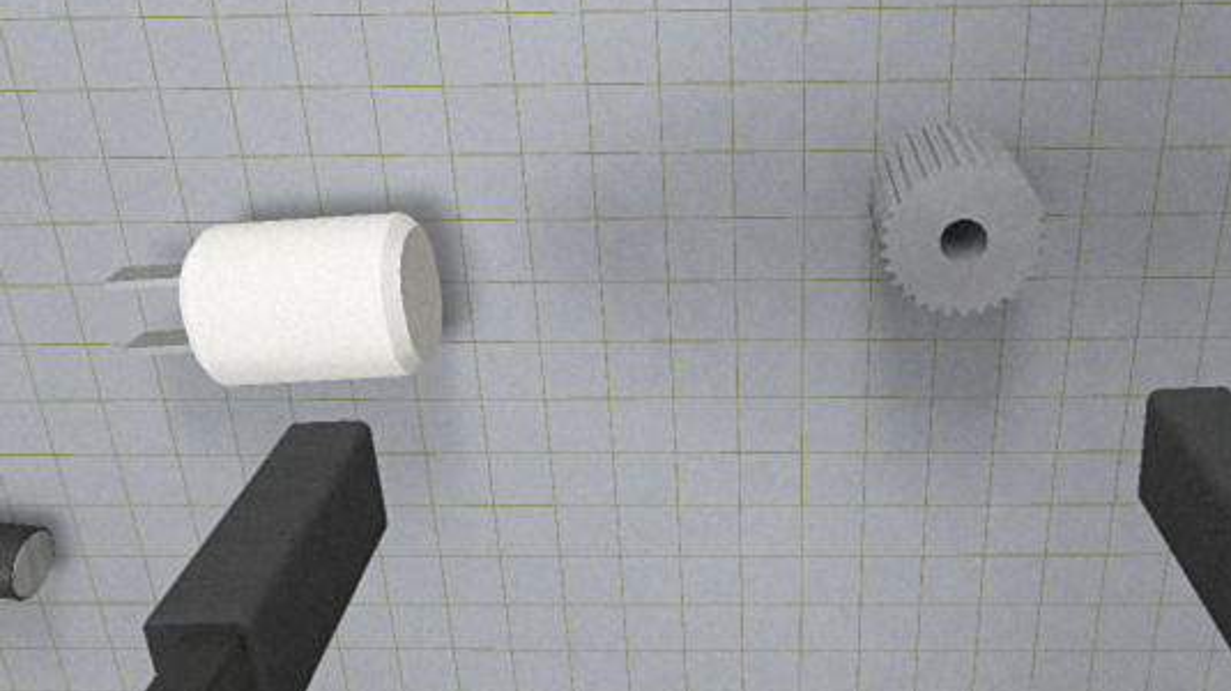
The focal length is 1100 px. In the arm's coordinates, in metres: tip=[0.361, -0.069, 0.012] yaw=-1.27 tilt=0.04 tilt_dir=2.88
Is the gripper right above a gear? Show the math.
Gear: pixel (944, 192)
Going straight down, the gripper lands at: (759, 227)
Offset right in the image ≈ 0.029 m
Offset up in the image ≈ 0.014 m
Image right, in the arm's axes = (cos(yaw), sin(yaw)) = (cos(-1.27), sin(-1.27)) = (0.296, -0.955)
Image up, in the arm's axes = (-sin(yaw), cos(yaw)) = (0.955, 0.296)
Move = offset right · image right + offset up · image up = 0.029 · (0.296, -0.955) + 0.014 · (0.955, 0.296) = (0.022, -0.024) m
Goal = tip + move = (0.361, -0.069) + (0.022, -0.024) = (0.383, -0.093) m
Distance to move = √(0.022² + (-0.024)²) = 0.033 m
Lined up (within 0.02 m)? 0.033 ≥ 0.02, so no
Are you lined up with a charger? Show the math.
Charger: pixel (300, 300)
Going straight down, the gripper lands at: (759, 227)
Offset right in the image ≈ -0.074 m
Offset up in the image ≈ 0.000 m
Image right, in the arm's axes = (cos(yaw), sin(yaw)) = (cos(-1.27), sin(-1.27)) = (0.296, -0.955)
Image up, in the arm's axes = (-sin(yaw), cos(yaw)) = (0.955, 0.296)
Move = offset right · image right + offset up · image up = -0.074 · (0.296, -0.955) + 0.000 · (0.955, 0.296) = (-0.022, 0.071) m
Goal = tip + move = (0.361, -0.069) + (-0.022, 0.071) = (0.339, 0.002) m
Distance to move = √((-0.022)² + 0.071²) = 0.074 m
Lined up (within 0.02 m)? 0.074 ≥ 0.02, so no
